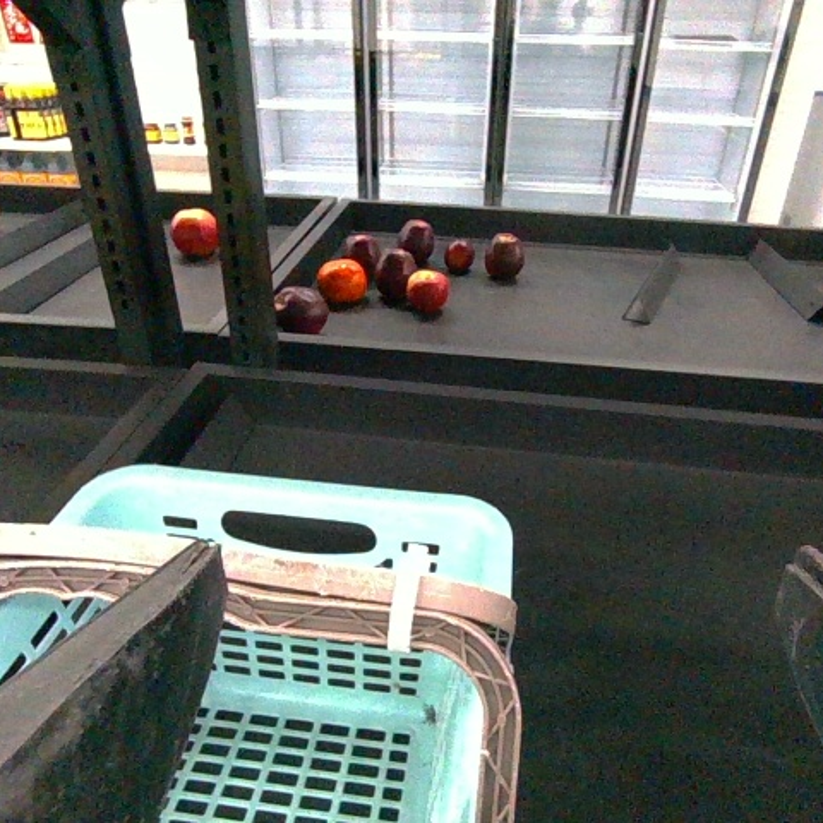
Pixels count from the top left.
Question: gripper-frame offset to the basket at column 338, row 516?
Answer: 73mm left; 214mm down; 284mm forward.

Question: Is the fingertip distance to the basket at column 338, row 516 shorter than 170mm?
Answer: No.

